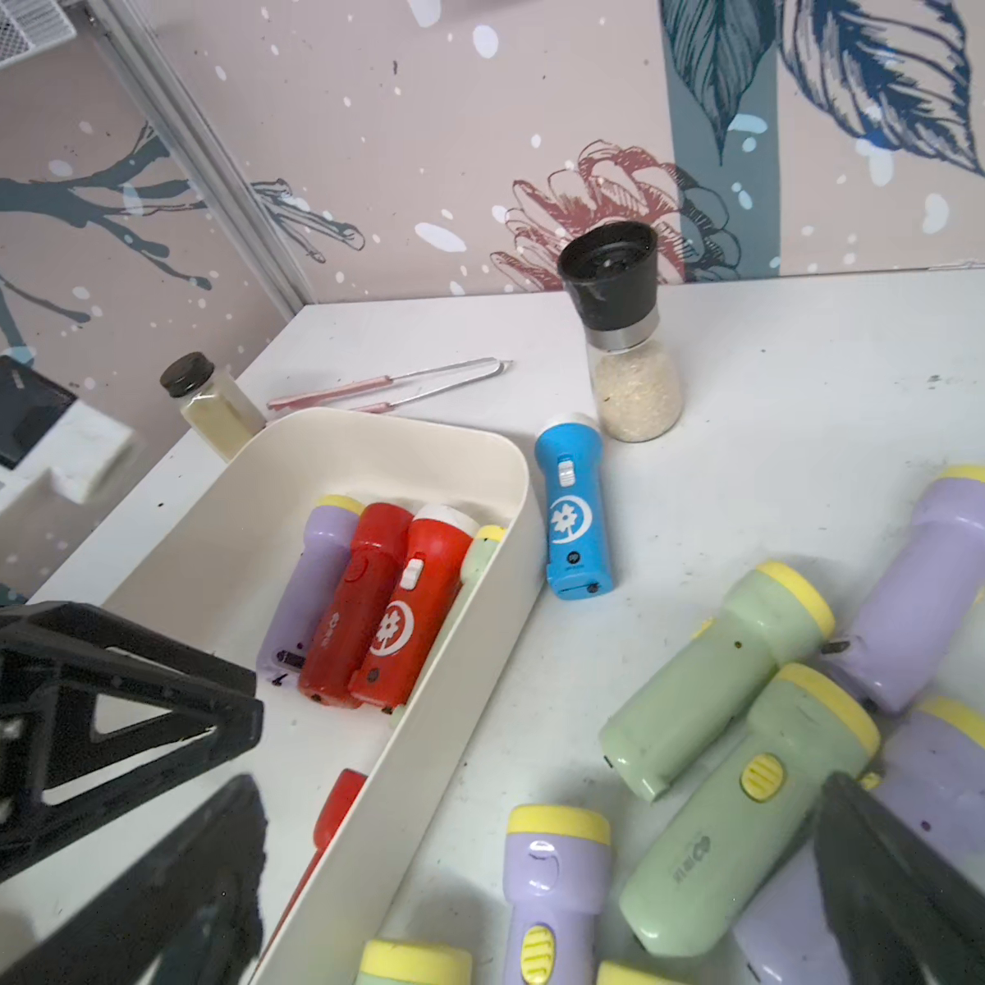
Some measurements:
Which wording, farther from or closer to, turns 'the purple torch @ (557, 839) is ___ the lens than the blue flashlight @ (569, 449)' into an incorrect statement?
Answer: Farther from.
Pulled directly away from the camera, would the purple torch lead the way ahead of the red flashlight @ (442, 528)?
Answer: No.
